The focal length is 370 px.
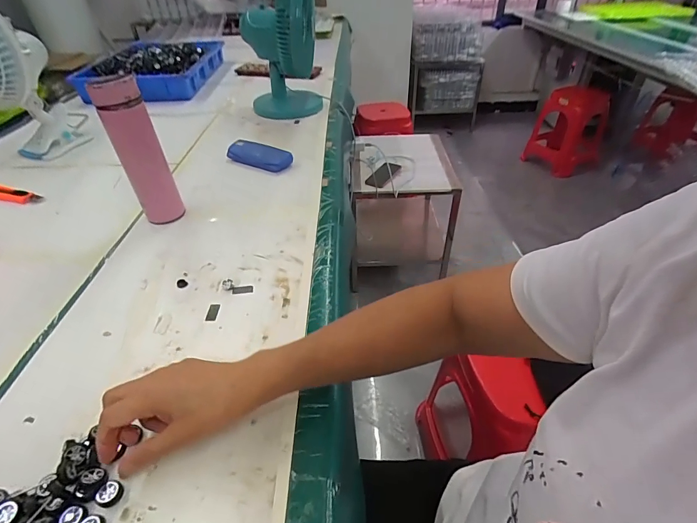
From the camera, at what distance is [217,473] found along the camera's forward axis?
1.102 ft

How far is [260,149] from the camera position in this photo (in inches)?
31.02

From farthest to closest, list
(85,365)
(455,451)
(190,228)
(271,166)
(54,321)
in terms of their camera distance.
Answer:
1. (455,451)
2. (271,166)
3. (190,228)
4. (54,321)
5. (85,365)

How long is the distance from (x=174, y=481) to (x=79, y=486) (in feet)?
0.252

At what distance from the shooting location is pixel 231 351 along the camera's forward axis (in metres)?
0.438

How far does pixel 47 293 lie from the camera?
0.552 metres

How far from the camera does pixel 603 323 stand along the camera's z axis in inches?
8.86

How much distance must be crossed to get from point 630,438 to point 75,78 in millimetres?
1477

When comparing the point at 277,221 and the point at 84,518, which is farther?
the point at 277,221

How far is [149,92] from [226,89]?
22.9 centimetres

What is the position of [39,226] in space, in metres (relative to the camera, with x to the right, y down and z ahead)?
(-0.534, -0.060, 0.648)

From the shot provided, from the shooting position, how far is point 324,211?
65.8 cm

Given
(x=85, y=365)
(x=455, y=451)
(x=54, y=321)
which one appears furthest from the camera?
(x=455, y=451)

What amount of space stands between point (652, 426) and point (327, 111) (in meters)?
0.992

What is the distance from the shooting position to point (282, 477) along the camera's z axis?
0.333 meters

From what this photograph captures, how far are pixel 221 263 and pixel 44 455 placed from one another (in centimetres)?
28.8

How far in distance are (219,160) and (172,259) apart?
0.318 metres

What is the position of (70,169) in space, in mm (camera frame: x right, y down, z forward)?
(-568, -188, 766)

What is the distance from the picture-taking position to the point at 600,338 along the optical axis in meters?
0.230

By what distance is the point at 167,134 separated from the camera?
3.378 ft

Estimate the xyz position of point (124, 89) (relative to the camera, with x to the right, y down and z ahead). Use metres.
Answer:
(-0.304, -0.233, 0.510)

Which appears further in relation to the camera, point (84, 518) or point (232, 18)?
point (232, 18)

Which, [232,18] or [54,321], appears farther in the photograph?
[232,18]
